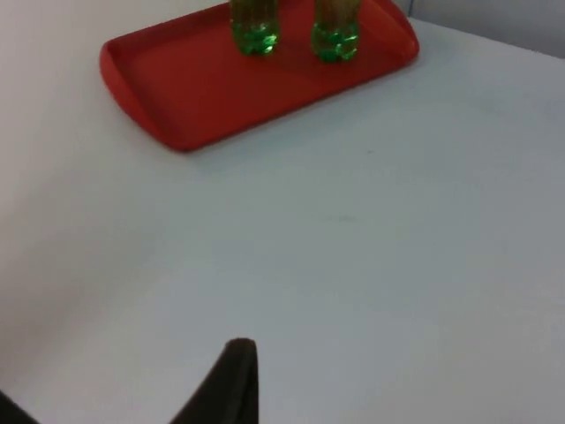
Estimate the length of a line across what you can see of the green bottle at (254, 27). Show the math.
Actual size ~ 6.2 cm
Edge pixels: (231, 27), (279, 27)
Size in pixels = 279 - 231 = 48 px
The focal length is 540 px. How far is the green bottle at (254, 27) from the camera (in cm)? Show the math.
Distance = focal length * actual size / size in pixels = 540 * 6.2 / 48 = 69.8 cm
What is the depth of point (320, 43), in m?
0.678
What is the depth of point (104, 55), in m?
0.687
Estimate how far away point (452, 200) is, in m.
0.519
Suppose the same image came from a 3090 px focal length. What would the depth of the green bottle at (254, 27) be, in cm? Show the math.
Distance = focal length * actual size / size in pixels = 3090 * 6.2 / 48 = 399.1 cm
